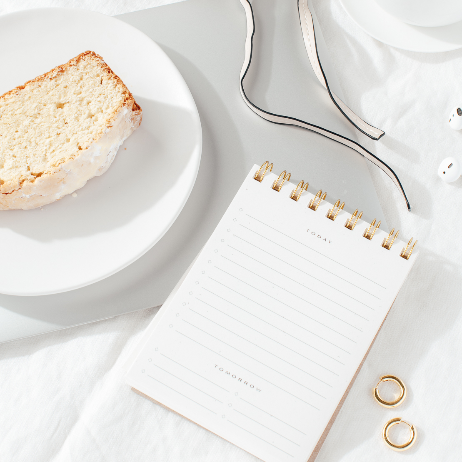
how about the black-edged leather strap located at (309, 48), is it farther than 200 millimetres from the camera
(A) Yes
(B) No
A
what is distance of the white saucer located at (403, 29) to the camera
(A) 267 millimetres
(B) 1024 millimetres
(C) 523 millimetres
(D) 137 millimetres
C
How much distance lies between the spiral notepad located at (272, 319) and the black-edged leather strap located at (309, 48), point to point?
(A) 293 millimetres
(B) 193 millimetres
B
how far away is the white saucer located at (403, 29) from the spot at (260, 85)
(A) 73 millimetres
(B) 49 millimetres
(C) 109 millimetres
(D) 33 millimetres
C
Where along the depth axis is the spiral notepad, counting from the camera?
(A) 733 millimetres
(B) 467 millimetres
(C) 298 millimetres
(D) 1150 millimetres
B
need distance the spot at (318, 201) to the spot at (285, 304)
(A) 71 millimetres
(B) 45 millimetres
A
